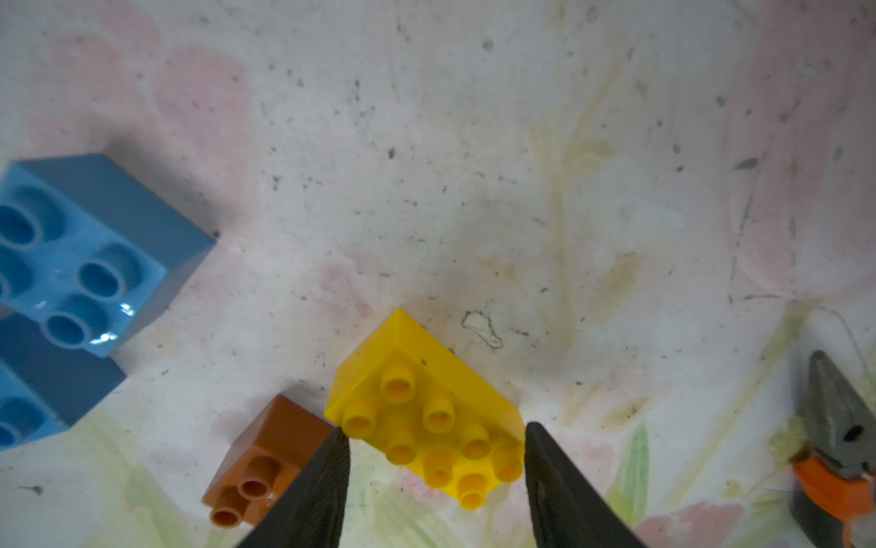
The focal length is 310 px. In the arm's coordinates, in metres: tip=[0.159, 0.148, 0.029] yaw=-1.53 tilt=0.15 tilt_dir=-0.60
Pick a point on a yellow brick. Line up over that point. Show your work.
Yellow brick: at (427, 403)
Where the gripper would land: (435, 444)
Offset right in the image ≈ -0.002 m
Offset up in the image ≈ 0.015 m
Image right, in the arm's axes = (cos(yaw), sin(yaw)) = (cos(-1.53), sin(-1.53)) = (0.041, -0.999)
Image up, in the arm's axes = (-sin(yaw), cos(yaw)) = (0.999, 0.041)
Move = offset right × image right + offset up × image up = -0.002 × (0.041, -0.999) + 0.015 × (0.999, 0.041) = (0.015, 0.003) m
Goal = tip + move = (0.159, 0.148) + (0.015, 0.003) = (0.174, 0.151) m
Length of the move = √(0.015² + 0.003²) = 0.015 m
Already lined up (within 0.02 m)? 0.015 < 0.02, so yes
